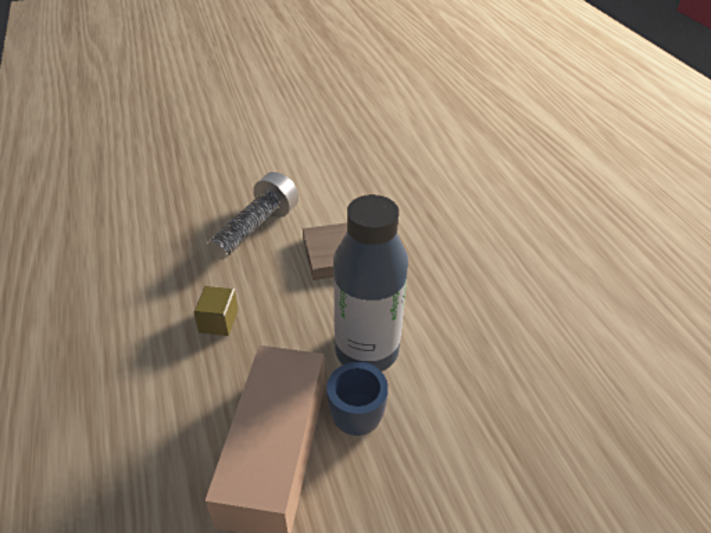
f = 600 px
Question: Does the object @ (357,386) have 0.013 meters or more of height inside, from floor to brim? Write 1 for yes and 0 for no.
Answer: 1

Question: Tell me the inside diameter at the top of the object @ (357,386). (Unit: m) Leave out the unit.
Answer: 0.028

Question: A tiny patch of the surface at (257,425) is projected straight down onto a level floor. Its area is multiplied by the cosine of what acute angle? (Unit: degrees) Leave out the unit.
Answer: 0

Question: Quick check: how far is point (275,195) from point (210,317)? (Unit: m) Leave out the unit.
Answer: 0.138

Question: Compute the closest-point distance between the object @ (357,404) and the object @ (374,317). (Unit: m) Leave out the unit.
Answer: 0.013

